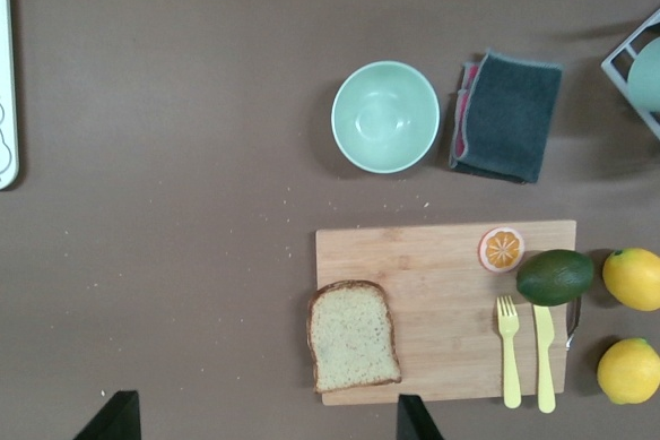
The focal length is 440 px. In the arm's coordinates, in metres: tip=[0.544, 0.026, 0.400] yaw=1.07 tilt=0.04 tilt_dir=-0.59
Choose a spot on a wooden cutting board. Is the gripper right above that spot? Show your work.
Wooden cutting board: at (442, 294)
Spot straight below the gripper: (291, 242)
Gap right in the picture ~ 0.192 m
Gap up in the picture ~ -0.068 m
Picture right, in the arm's axes = (cos(yaw), sin(yaw)) = (cos(1.07), sin(1.07)) = (0.480, 0.877)
Picture up, in the arm's axes = (-sin(yaw), cos(yaw)) = (-0.877, 0.480)
Move = gap right * picture right + gap up * picture up = 0.192 * (0.480, 0.877) + (-0.068) * (-0.877, 0.480) = (0.152, 0.136) m
Target = tip + move = (0.544, 0.026) + (0.152, 0.136) = (0.696, 0.162) m
Length of the move = sqrt(0.152**2 + 0.136**2) = 0.204 m
Lined up (within 0.02 m)? 0.204 >= 0.02, so no
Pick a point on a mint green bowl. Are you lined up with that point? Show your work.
Mint green bowl: at (384, 113)
Spot straight below the gripper: (291, 242)
Gap right in the picture ~ 0.114 m
Gap up in the picture ~ 0.156 m
Picture right, in the arm's axes = (cos(yaw), sin(yaw)) = (cos(1.07), sin(1.07)) = (0.480, 0.877)
Picture up, in the arm's axes = (-sin(yaw), cos(yaw)) = (-0.877, 0.480)
Move = gap right * picture right + gap up * picture up = 0.114 * (0.480, 0.877) + 0.156 * (-0.877, 0.480) = (-0.082, 0.175) m
Target = tip + move = (0.544, 0.026) + (-0.082, 0.175) = (0.462, 0.201) m
Length of the move = sqrt((-0.082)**2 + 0.175**2) = 0.193 m
Lined up (within 0.02 m)? 0.193 >= 0.02, so no
